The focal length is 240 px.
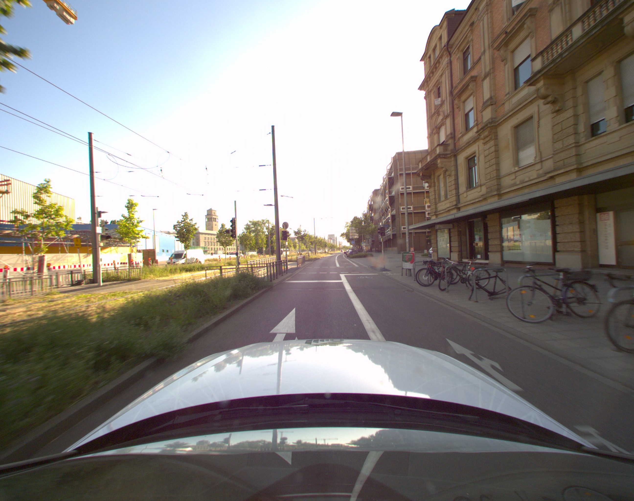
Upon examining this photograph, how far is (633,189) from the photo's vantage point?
8293mm

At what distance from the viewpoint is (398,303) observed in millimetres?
6566

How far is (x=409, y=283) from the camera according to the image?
10024 mm

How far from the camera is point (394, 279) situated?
11.5m

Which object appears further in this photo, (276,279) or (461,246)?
(461,246)

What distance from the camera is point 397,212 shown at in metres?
49.9

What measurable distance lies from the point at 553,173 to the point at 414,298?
9214 mm

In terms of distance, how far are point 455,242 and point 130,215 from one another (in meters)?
34.6

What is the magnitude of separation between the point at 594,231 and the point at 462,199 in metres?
8.52

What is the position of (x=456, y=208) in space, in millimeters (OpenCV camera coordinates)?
(10191, -3047, 17881)

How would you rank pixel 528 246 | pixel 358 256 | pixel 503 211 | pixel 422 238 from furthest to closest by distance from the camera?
pixel 422 238 → pixel 358 256 → pixel 503 211 → pixel 528 246

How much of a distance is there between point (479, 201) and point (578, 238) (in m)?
6.63

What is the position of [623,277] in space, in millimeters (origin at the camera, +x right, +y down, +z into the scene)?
(4122, 383, 3239)

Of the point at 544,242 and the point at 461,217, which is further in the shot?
the point at 461,217

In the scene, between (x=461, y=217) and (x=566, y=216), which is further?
(x=461, y=217)

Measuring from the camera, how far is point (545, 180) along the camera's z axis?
11.1 m

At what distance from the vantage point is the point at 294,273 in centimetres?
1600

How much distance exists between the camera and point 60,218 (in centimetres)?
2013

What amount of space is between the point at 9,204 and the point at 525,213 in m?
75.6

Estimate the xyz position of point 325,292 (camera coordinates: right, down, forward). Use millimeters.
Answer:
(138, 1539, 8530)

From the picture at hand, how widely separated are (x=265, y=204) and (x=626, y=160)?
16042mm

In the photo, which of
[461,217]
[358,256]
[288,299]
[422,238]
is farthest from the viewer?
[422,238]

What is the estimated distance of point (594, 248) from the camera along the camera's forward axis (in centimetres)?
940
